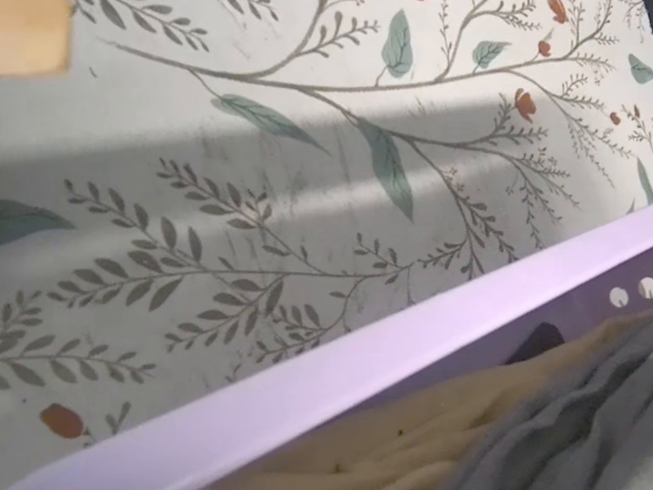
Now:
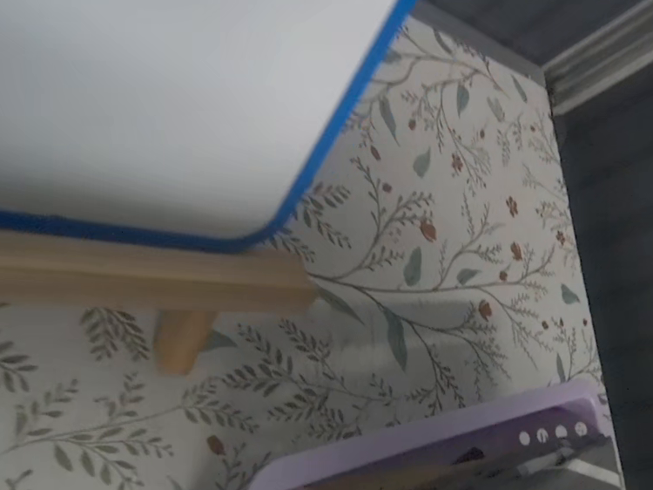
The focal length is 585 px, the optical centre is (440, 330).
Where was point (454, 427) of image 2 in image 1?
[515, 302]
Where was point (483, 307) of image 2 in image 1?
[522, 100]
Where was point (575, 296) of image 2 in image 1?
[649, 71]
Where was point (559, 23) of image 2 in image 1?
out of view
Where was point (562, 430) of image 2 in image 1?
out of view
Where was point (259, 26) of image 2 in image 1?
out of view
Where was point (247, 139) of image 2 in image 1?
out of view
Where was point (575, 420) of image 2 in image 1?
out of view
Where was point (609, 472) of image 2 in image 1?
out of view
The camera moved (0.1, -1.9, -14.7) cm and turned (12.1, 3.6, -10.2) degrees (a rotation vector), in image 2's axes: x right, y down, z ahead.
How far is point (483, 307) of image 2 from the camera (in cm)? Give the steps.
Same point in image 1: (522, 100)
Lens distortion: small, but non-square pixels can throw off triangulation
Depth ≈ 44.9 cm
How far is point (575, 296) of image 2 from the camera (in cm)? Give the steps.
Same point in image 1: (649, 71)
Lens distortion: small, but non-square pixels can throw off triangulation
Depth ≈ 55.2 cm
